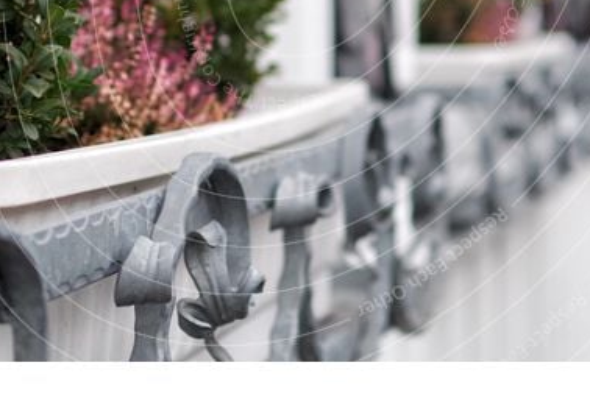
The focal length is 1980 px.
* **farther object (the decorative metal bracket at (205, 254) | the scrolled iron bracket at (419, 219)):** the scrolled iron bracket
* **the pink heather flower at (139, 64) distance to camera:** 45.8 inches
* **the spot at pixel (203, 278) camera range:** 44.1 inches
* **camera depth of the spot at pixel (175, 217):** 42.6 inches
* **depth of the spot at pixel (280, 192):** 46.8 inches
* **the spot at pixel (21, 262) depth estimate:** 38.9 inches
